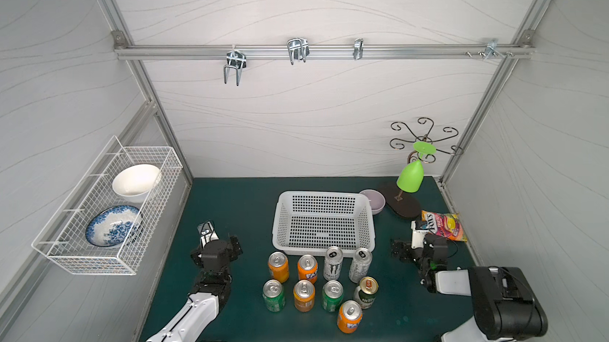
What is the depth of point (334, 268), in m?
0.849
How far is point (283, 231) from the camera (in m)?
1.005
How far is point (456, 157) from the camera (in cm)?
116.2
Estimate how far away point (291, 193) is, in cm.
105.7
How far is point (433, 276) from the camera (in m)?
0.716
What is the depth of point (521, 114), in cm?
84.5
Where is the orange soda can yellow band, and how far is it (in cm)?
(279, 265), 84.5 cm
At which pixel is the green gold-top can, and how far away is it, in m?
(364, 293), 0.788 m
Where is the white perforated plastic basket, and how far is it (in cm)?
(301, 217), 110.2 cm
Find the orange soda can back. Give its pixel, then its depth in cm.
(304, 290), 78.8 cm
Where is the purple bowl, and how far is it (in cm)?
(377, 199), 112.1 cm
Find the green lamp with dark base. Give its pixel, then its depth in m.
(406, 204), 1.140 m
